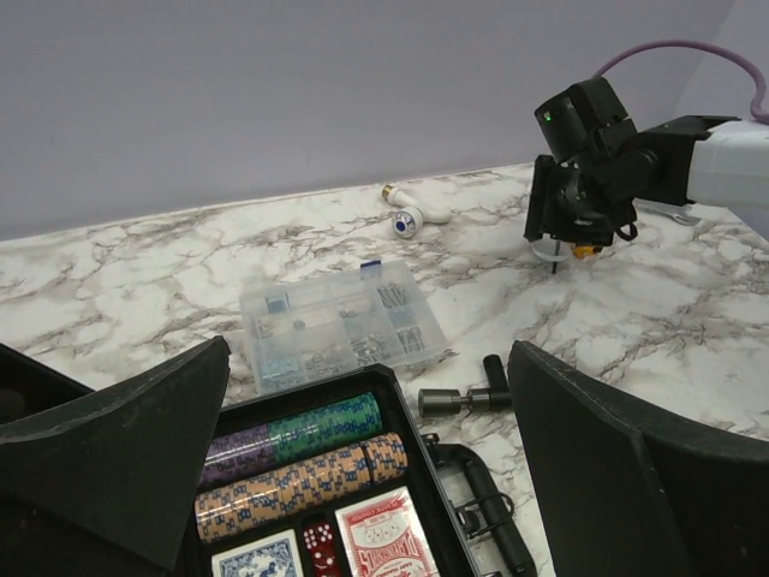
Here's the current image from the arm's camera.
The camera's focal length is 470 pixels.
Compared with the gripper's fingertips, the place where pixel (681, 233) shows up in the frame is higher.
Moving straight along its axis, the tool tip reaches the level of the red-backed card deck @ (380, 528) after 18 millimetres.
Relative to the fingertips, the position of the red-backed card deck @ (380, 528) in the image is lower.
